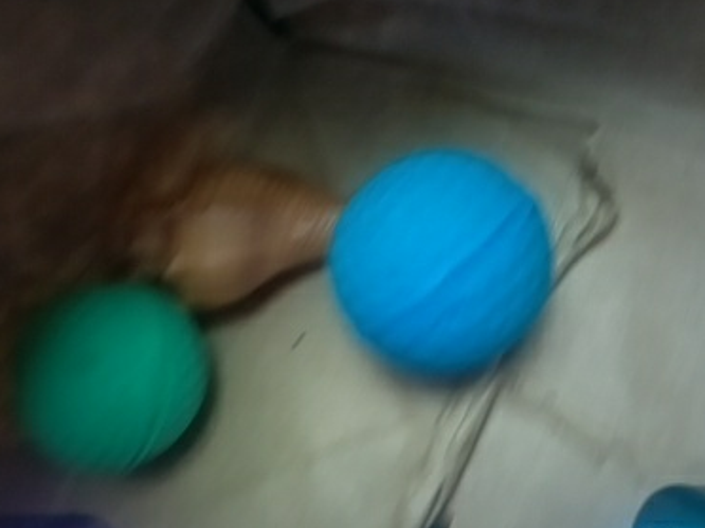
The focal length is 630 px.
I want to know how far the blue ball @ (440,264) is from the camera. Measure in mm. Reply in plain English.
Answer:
It's roughly 103 mm from the lens.
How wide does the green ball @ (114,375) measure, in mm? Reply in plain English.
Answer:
Looks like 40 mm.
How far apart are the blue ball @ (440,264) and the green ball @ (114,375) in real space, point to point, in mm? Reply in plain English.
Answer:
About 69 mm, straight-line.
